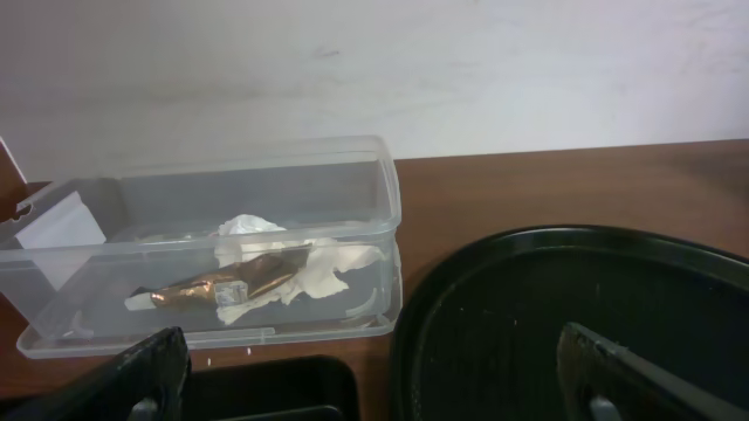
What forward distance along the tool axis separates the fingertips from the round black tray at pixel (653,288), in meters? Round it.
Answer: 0.21 m.
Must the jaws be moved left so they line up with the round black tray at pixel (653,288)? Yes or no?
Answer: No
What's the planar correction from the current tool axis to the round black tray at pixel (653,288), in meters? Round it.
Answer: 0.25 m right, 0.14 m down.
